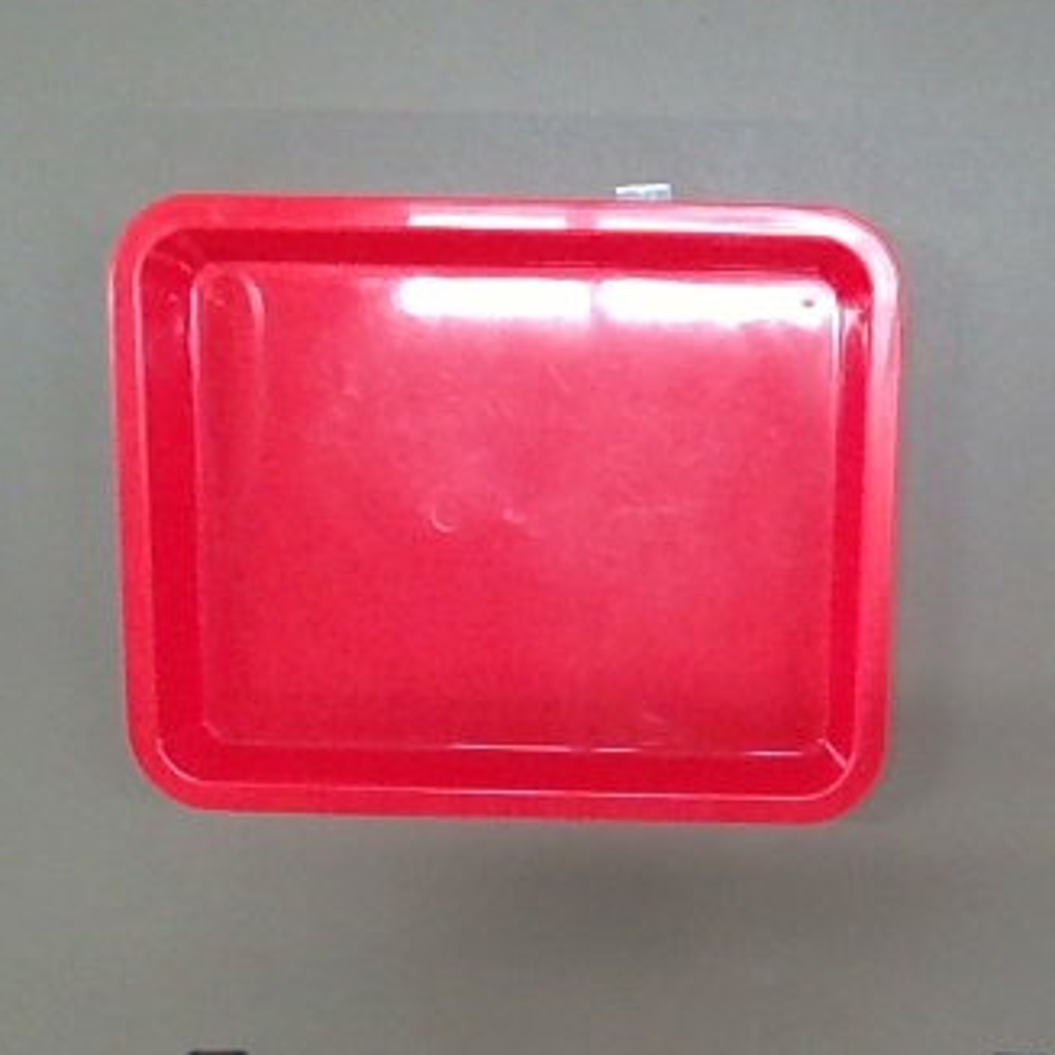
Q: The red tray width? (Unit: cm) A rough figure will do.
A: about 34 centimetres
